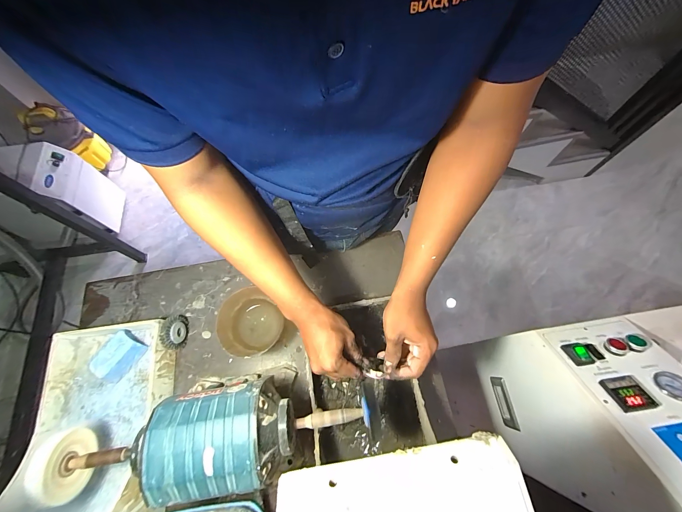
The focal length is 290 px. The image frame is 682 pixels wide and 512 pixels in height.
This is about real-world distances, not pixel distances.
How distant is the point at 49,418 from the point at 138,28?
630mm

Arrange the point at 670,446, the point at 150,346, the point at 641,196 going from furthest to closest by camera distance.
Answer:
the point at 641,196, the point at 150,346, the point at 670,446

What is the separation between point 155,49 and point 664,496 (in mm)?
694

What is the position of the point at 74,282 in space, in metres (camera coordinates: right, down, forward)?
(-1.246, 0.123, 1.343)

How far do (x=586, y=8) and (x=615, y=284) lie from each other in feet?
5.013

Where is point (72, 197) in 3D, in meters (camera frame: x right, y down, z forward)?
(-1.135, -0.246, 1.217)

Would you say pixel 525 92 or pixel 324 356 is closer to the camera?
pixel 525 92

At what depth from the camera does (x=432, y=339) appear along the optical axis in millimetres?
401

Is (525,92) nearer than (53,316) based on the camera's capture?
Yes

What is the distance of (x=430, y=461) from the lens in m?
0.239

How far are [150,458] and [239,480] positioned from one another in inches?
4.37

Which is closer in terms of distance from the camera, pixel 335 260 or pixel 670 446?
pixel 670 446

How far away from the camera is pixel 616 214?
4.800 ft

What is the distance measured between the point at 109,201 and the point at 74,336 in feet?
3.768

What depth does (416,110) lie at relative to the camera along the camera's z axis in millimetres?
286

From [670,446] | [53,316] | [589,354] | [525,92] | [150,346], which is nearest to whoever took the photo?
[525,92]

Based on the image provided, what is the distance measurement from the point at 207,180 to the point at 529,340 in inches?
24.43

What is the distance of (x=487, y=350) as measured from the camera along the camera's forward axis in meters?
0.679

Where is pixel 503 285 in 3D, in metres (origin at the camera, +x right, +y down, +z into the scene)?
(0.756, 0.139, 1.339)

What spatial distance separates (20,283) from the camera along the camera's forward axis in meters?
1.278

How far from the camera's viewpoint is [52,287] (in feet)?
4.104

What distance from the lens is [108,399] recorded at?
52.8 cm

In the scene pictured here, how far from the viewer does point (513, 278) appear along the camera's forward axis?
1.352 m
